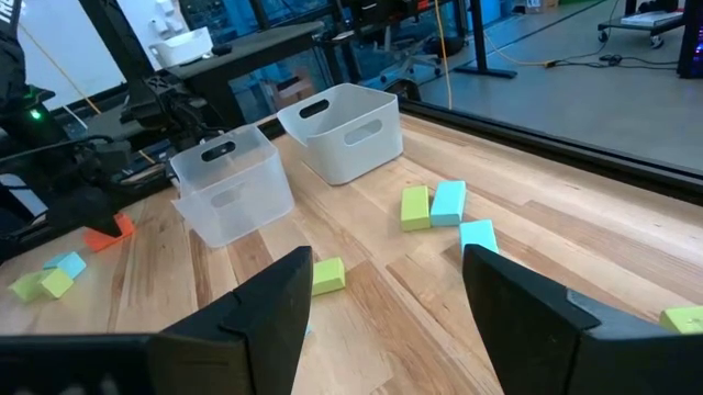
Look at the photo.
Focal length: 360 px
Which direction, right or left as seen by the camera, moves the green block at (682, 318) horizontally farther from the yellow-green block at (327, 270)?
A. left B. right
B.
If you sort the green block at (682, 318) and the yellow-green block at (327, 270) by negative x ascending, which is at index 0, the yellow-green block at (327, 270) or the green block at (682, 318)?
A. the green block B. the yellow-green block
A.
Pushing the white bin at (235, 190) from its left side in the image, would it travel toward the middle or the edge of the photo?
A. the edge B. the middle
B.
